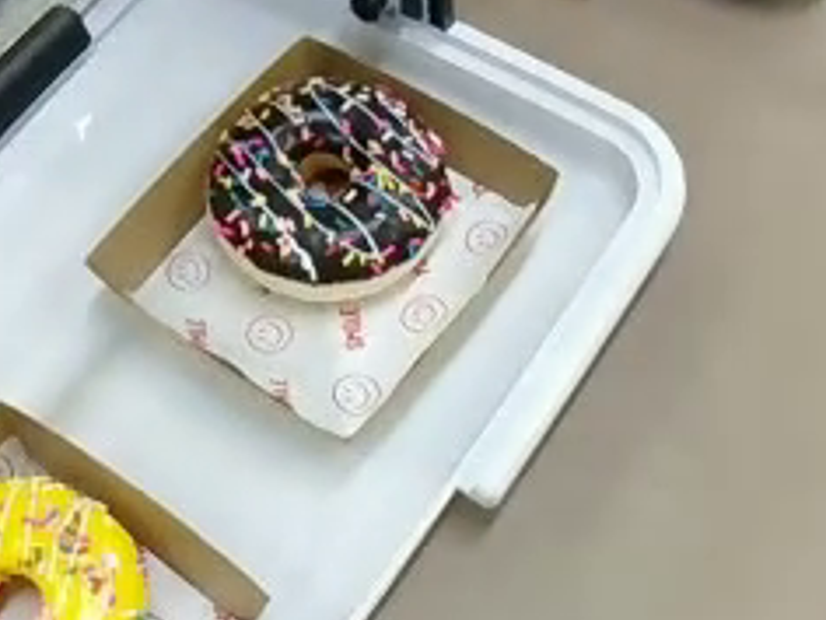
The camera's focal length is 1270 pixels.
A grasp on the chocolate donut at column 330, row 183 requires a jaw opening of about 9 cm.
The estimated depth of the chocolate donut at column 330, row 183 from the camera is 51 cm.
